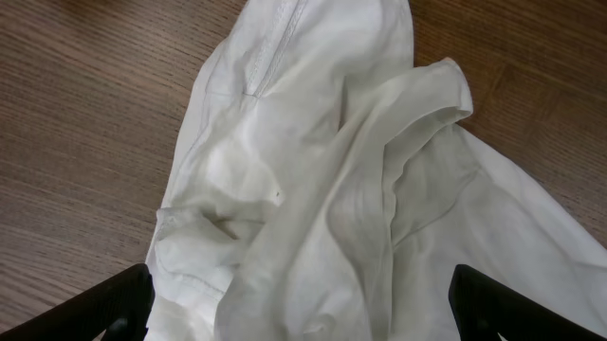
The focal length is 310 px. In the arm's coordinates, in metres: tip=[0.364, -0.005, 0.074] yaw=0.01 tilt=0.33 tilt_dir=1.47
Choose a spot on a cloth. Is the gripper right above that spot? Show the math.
Cloth: at (338, 194)
Where the gripper would land: (297, 222)
Gap right in the picture ≈ 0.020 m
Gap up in the picture ≈ 0.015 m
Picture right, in the arm's axes = (cos(yaw), sin(yaw)) = (cos(0.01), sin(0.01)) = (1.000, 0.010)
Picture up, in the arm's axes = (-sin(yaw), cos(yaw)) = (-0.010, 1.000)
Move = gap right × picture right + gap up × picture up = 0.020 × (1.000, 0.010) + 0.015 × (-0.010, 1.000) = (0.020, 0.015) m
Target = tip + move = (0.364, -0.005) + (0.020, 0.015) = (0.384, 0.010) m
Distance to move = √(0.020² + 0.015²) = 0.025 m
Lined up (within 0.02 m)? 0.025 ≥ 0.02, so no
